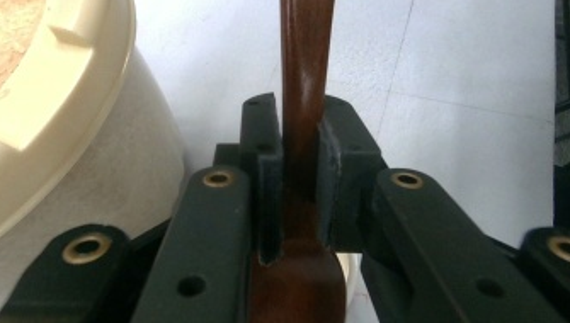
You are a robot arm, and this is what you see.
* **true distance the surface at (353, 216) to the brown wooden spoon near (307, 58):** 4 centimeters
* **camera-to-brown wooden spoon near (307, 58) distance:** 10 centimeters
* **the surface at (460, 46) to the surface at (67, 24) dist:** 28 centimeters
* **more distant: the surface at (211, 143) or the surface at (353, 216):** The surface at (211, 143)
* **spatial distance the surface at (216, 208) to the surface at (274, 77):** 24 centimeters
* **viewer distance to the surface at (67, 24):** 12 centimeters
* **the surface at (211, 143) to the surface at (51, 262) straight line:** 22 centimeters
